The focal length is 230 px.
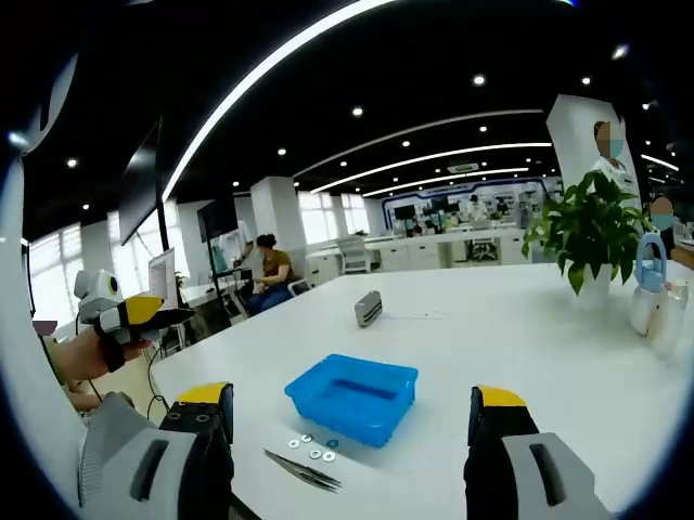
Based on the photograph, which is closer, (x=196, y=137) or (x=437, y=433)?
(x=437, y=433)

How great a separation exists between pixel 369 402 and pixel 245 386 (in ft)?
0.85

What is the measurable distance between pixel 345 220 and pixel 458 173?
3.09 meters

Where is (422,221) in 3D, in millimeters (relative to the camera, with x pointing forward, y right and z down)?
(5187, 1739, -1332)

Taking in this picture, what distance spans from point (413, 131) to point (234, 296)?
11.797 feet

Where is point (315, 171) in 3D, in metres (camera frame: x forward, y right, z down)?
(4.358, -0.721, -2.188)

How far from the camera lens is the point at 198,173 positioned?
9.481 ft

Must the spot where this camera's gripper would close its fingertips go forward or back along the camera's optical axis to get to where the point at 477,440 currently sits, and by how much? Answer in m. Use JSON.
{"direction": "back", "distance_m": 0.047}

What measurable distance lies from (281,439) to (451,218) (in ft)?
17.86

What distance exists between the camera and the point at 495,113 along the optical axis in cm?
224.0

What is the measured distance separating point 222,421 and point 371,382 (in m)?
0.28

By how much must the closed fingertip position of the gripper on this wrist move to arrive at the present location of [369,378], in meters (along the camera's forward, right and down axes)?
(0.219, 0.027, 0.103)

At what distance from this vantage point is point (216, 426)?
0.277 ft

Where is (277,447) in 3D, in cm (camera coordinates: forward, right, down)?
(23.7, -9.9, 23.4)

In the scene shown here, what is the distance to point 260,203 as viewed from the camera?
12.581ft

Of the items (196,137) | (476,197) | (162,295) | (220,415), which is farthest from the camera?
(476,197)

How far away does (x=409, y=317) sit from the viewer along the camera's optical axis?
606 millimetres

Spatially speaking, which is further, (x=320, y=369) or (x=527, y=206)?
(x=527, y=206)

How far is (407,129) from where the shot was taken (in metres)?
3.02

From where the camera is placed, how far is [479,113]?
235.3 centimetres

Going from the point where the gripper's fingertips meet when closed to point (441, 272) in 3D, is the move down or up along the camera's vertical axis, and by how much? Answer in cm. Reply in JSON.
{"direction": "up", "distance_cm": 8.3}

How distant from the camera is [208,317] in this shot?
2.39m

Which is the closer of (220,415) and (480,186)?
(220,415)

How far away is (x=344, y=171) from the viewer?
473.1 cm

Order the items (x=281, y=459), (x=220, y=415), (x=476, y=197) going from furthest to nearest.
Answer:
(x=476, y=197) → (x=281, y=459) → (x=220, y=415)

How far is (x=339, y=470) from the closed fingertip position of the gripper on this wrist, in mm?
180

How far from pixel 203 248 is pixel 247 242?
186.1 cm
